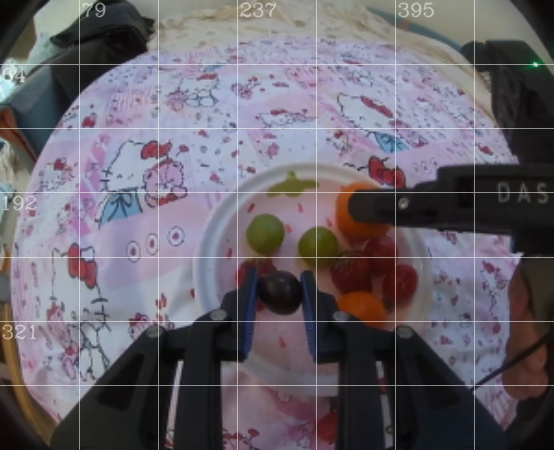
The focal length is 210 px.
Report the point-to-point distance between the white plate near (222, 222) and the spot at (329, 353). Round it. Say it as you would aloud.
Thirteen centimetres.

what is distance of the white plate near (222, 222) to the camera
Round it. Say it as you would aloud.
Seventeen centimetres.

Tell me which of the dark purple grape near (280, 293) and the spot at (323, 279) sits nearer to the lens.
The dark purple grape near (280, 293).

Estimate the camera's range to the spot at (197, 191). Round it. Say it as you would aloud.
Eighteen centimetres.

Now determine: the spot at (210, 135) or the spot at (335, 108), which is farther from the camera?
The spot at (335, 108).

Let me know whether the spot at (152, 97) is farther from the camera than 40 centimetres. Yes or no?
No.

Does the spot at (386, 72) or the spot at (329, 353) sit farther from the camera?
The spot at (386, 72).

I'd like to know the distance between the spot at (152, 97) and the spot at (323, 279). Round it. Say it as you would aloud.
Thirty-seven centimetres.

